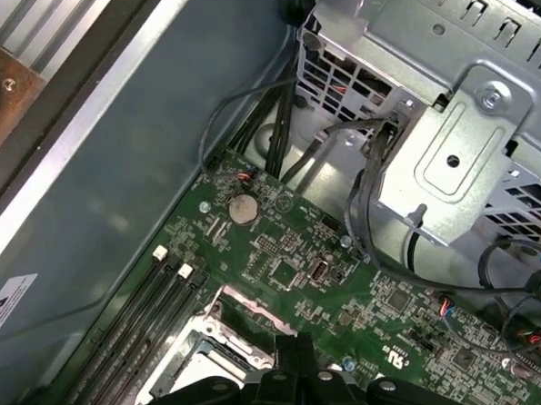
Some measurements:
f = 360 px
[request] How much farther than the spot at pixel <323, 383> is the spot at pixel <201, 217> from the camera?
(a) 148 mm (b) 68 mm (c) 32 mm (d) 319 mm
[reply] a
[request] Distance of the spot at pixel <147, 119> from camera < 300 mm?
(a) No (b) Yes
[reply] b
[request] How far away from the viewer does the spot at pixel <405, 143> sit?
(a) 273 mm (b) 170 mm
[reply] b
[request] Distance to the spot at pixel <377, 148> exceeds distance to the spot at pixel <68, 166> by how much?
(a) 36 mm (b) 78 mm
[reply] b
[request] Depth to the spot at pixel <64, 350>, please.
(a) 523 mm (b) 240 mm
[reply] b
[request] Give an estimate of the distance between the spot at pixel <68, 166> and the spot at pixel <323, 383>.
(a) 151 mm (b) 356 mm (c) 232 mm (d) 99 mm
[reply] d
